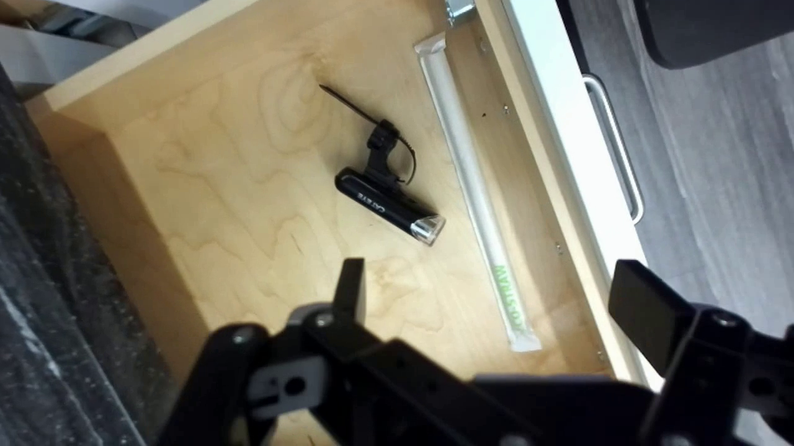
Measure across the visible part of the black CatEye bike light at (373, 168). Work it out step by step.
True span ≈ 6.0 cm
Endpoints: (353, 200), (398, 130)
Span in the image = √((398 - 353)² + (200 - 130)²) = 83 px
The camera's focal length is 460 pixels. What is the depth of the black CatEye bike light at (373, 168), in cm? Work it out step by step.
Depth = focal length · true span / span in the image = 460 · 6.0 / 83 = 33.3 cm
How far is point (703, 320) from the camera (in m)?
0.12
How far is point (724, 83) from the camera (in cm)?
93.2
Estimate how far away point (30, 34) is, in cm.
30.0
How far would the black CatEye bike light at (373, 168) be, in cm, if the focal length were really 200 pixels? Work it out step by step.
Depth = focal length · true span / span in the image = 200 · 6.0 / 83 = 14.5 cm
